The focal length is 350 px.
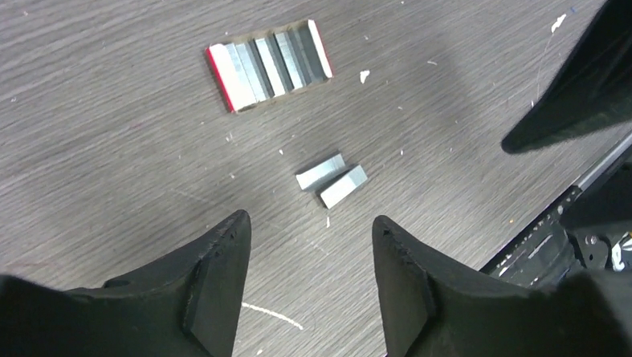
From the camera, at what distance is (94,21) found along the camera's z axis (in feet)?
0.584

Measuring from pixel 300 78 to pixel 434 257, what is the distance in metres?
0.157

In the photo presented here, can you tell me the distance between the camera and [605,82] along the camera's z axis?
131mm

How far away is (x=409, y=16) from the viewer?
26.2cm

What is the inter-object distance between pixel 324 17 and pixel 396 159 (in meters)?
0.112

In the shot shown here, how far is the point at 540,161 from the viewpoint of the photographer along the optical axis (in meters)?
0.329

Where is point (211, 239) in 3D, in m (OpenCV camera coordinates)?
(-0.033, 0.019, 0.108)

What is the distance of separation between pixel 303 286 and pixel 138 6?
7.57 inches

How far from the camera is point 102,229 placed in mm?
182

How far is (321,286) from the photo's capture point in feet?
0.771

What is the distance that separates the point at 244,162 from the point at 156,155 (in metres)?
0.050

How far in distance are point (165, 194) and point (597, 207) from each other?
220 mm

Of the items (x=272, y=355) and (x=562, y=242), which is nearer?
(x=272, y=355)

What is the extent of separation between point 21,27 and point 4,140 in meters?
0.055

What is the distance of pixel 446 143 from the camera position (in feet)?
0.916

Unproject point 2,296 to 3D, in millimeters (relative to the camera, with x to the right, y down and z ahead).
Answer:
(-32, 12, 35)

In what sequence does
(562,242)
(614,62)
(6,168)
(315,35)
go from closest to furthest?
(614,62)
(6,168)
(315,35)
(562,242)

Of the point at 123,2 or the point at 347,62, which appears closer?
the point at 123,2

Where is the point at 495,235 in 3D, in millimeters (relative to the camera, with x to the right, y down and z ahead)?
(158, 50, 305)

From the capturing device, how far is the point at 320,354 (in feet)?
0.773

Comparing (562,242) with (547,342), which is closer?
(547,342)

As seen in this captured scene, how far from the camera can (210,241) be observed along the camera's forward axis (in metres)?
0.105

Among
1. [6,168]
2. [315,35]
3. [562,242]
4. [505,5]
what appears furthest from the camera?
[562,242]
